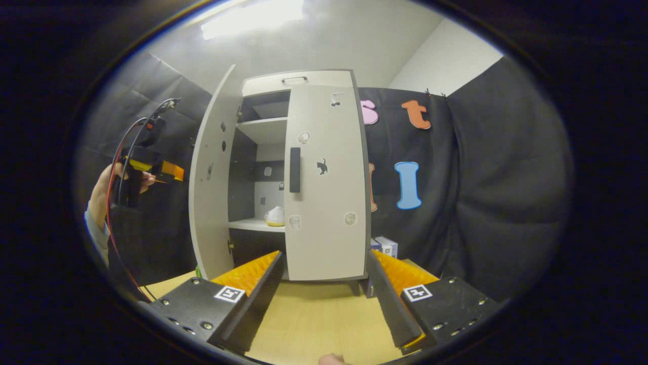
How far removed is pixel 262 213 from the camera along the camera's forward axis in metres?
0.812

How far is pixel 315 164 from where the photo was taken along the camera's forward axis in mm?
495

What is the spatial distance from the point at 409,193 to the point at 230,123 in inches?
39.15

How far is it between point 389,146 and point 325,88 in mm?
551

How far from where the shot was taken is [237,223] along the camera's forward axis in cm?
55.6

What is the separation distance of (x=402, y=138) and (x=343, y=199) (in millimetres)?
704

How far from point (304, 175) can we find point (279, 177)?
384mm

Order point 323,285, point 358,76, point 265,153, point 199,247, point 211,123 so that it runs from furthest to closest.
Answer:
point 358,76
point 265,153
point 323,285
point 211,123
point 199,247

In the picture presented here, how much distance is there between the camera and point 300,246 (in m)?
0.461

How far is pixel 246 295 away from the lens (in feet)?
0.214

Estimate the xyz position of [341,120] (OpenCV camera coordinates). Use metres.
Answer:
(0.059, -0.260, 0.526)

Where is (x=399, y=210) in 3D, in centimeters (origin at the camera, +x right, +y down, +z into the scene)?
(43.8, 16.0, 87.0)

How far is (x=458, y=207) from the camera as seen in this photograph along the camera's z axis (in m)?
0.793

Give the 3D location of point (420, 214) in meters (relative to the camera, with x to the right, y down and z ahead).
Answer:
(0.584, 0.194, 0.849)

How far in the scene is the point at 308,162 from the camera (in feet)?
1.629

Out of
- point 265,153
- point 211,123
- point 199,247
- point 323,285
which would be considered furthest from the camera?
point 265,153

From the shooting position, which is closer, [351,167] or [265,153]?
[351,167]

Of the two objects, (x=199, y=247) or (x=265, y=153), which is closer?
(x=199, y=247)

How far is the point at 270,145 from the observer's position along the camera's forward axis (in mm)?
851

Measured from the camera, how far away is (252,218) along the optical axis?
770mm

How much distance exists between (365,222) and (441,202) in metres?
0.701

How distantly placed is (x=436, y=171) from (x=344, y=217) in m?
0.770

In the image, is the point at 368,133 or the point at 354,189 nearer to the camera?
the point at 354,189
